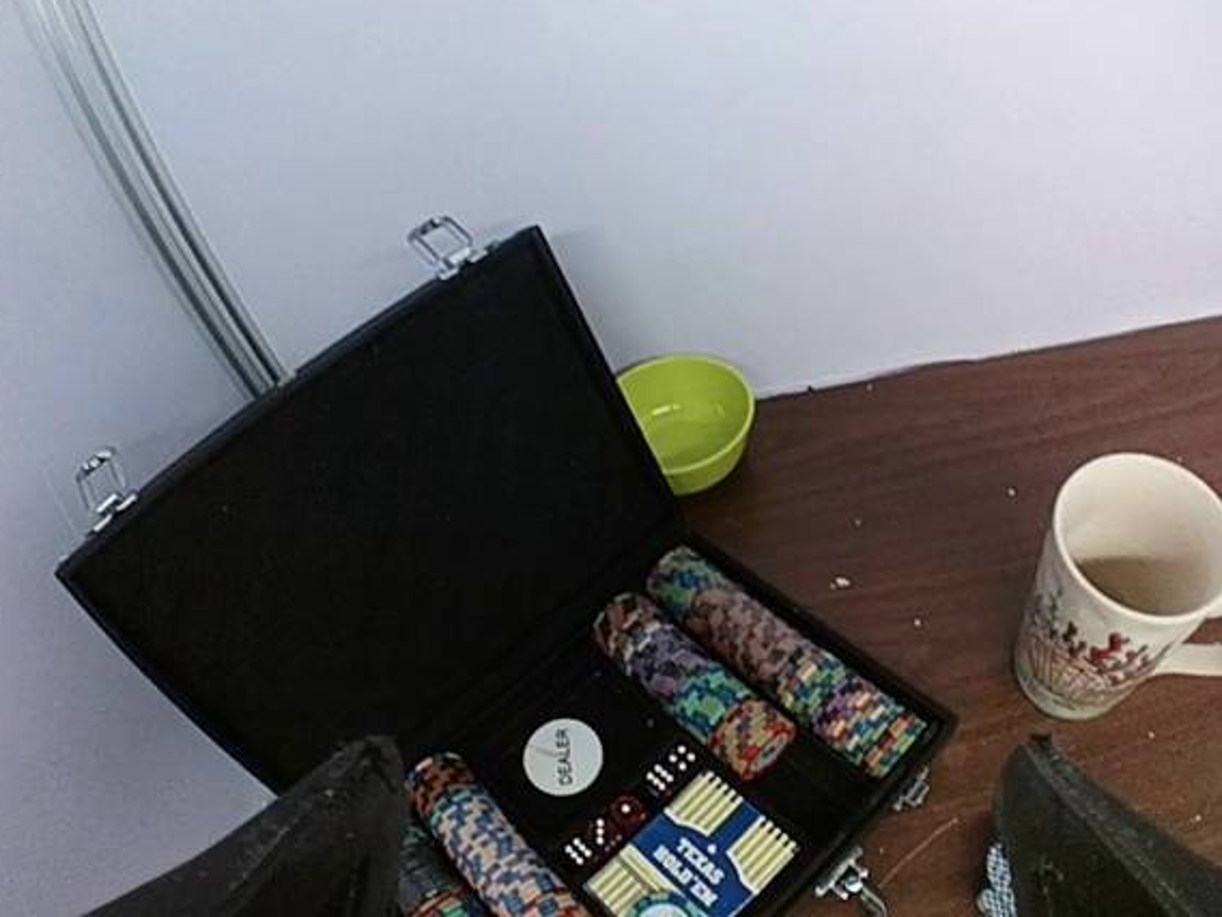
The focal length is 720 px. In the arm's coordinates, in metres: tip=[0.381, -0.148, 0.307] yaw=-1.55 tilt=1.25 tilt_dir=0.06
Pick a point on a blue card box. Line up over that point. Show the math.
Blue card box: pixel (695, 859)
Spot straight below the gripper: below the picture
Offset right in the picture ≈ -0.041 m
Offset up in the picture ≈ 0.046 m
Picture right, in the arm's axes = (cos(yaw), sin(yaw)) = (cos(-1.55), sin(-1.55)) = (0.021, -1.000)
Picture up, in the arm's axes = (-sin(yaw), cos(yaw)) = (1.000, 0.021)
Move = offset right * picture right + offset up * picture up = -0.041 * (0.021, -1.000) + 0.046 * (1.000, 0.021) = (0.045, 0.042) m
New position = tip + move = (0.381, -0.148) + (0.045, 0.042) = (0.426, -0.106) m
Distance to move = sqrt(0.045^2 + 0.042^2) = 0.062 m
Lined up already (within 0.02 m)? 0.062 >= 0.02, so no
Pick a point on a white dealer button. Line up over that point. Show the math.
White dealer button: pixel (562, 756)
Spot straight below the gripper: below the picture
Offset right in the picture ≈ -0.121 m
Offset up in the picture ≈ 0.111 m
Picture right, in the arm's axes = (cos(yaw), sin(yaw)) = (cos(-1.55), sin(-1.55)) = (0.021, -1.000)
Picture up, in the arm's axes = (-sin(yaw), cos(yaw)) = (1.000, 0.021)
Move = offset right * picture right + offset up * picture up = -0.121 * (0.021, -1.000) + 0.111 * (1.000, 0.021) = (0.108, 0.123) m
New position = tip + move = (0.381, -0.148) + (0.108, 0.123) = (0.489, -0.025) m
Distance to move = sqrt(0.108^2 + 0.123^2) = 0.164 m
Lined up already (within 0.02 m)? 0.164 >= 0.02, so no
